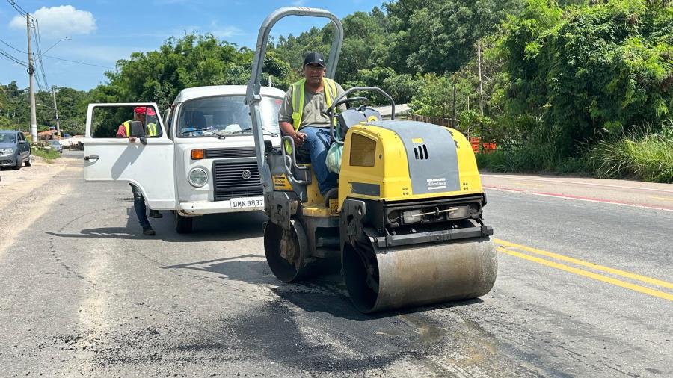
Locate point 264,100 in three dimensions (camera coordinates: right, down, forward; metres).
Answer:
(-1.10, -1.35, 9.83)

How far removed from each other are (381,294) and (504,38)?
2187 cm

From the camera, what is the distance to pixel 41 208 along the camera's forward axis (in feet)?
43.5

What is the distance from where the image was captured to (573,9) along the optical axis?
76.3ft

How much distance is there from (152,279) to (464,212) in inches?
136

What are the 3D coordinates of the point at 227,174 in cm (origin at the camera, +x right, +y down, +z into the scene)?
(-154, -21, 913)

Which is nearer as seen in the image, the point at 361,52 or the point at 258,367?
the point at 258,367

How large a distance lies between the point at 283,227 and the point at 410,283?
157cm

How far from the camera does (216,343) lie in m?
4.60

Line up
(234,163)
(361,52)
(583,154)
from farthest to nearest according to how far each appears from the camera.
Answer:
(361,52), (583,154), (234,163)

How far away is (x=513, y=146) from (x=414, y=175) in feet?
76.0

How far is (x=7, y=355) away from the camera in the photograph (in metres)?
4.47

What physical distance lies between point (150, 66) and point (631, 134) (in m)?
38.0

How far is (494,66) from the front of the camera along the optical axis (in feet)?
129

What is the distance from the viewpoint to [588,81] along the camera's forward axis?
68.3 feet

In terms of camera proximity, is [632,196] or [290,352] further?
[632,196]

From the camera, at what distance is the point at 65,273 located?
712 cm

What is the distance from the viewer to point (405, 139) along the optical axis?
4871mm

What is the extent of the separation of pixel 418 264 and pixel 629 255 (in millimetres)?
3465

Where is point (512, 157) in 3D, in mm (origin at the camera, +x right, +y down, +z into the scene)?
(6974, -1259, 25484)

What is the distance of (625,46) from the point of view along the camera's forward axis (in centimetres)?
1983

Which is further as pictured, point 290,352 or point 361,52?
point 361,52

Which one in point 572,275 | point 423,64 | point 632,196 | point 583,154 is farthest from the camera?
point 423,64
